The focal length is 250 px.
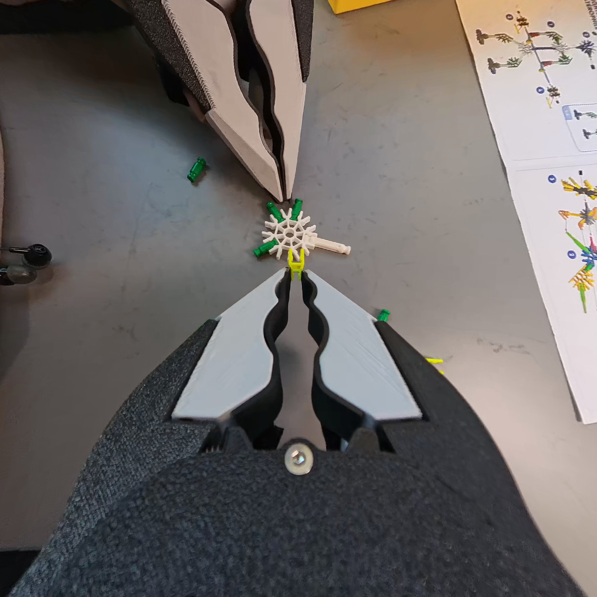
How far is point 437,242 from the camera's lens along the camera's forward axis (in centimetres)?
18.3

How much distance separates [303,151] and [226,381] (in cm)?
18.2

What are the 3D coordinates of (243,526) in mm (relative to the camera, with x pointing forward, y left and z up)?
(43, 9, -39)

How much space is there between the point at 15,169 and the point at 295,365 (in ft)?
0.783

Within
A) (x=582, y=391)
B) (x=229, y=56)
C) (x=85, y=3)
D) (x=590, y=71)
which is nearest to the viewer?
(x=229, y=56)

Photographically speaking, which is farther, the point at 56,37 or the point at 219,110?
the point at 56,37

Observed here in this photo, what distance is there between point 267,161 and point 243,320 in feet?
0.355

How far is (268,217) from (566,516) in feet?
0.882

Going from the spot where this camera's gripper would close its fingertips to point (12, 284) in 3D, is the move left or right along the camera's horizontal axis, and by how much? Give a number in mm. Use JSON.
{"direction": "left", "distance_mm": 172}

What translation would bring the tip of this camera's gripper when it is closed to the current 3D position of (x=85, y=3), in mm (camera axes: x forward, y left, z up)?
(37, 161, 209)

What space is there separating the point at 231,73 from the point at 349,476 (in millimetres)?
175

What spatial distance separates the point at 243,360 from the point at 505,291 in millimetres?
194

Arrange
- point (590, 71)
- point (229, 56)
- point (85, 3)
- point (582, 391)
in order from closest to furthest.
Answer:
point (229, 56)
point (582, 391)
point (85, 3)
point (590, 71)

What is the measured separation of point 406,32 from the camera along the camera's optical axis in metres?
0.217

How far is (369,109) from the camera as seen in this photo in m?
0.201

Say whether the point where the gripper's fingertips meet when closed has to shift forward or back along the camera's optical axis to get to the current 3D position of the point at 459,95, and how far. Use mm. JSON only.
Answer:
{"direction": "forward", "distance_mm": 55}

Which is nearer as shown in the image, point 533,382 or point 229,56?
point 229,56

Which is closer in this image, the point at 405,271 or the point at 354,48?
the point at 405,271

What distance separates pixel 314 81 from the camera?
20.3 cm

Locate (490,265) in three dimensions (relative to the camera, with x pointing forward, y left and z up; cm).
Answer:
(18.2, -13.9, 2.4)

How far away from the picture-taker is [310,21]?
0.437ft

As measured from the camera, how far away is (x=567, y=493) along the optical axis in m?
0.156

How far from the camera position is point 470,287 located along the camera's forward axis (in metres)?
0.178

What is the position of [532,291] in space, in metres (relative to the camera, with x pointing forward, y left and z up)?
(0.179, -0.168, 0.005)

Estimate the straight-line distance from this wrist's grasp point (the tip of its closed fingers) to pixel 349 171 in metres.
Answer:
0.098

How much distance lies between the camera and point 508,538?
1.75 inches

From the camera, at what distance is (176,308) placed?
165mm
